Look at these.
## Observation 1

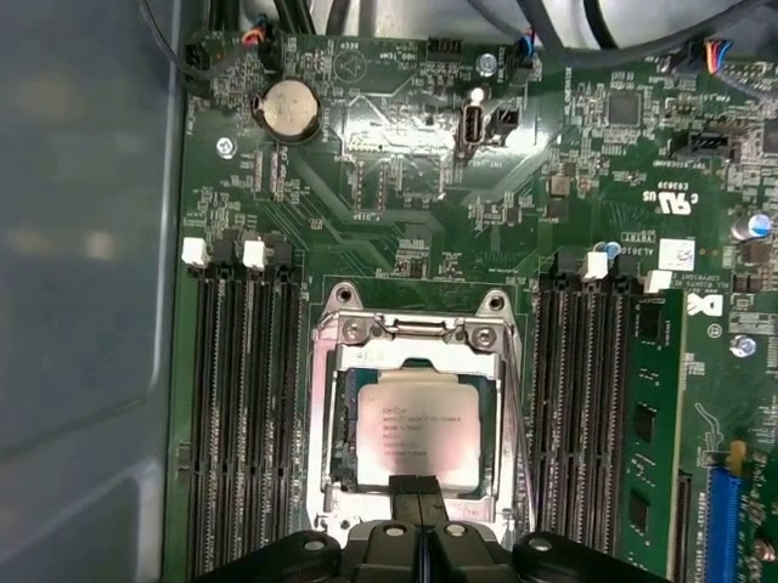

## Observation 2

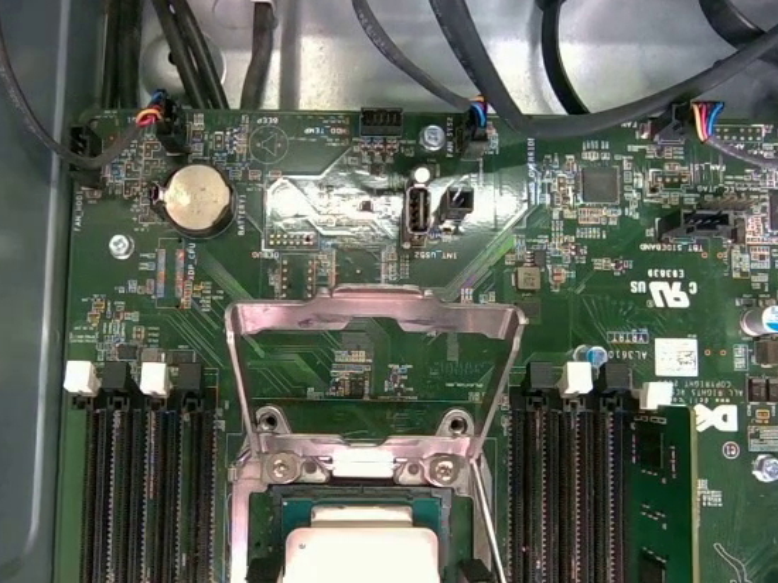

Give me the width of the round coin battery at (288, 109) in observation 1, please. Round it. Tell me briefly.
1 inch, roughly.
